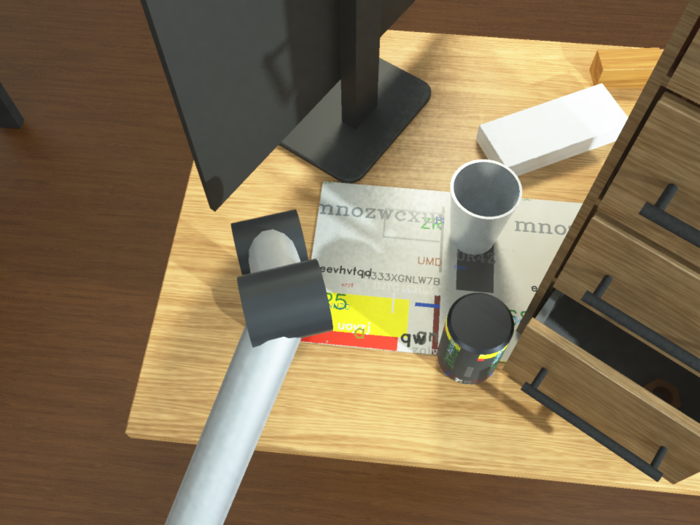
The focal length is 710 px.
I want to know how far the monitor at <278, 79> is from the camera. 81.8 cm
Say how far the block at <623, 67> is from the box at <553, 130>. 16.1 cm
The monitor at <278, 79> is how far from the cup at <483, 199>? 31.0 cm
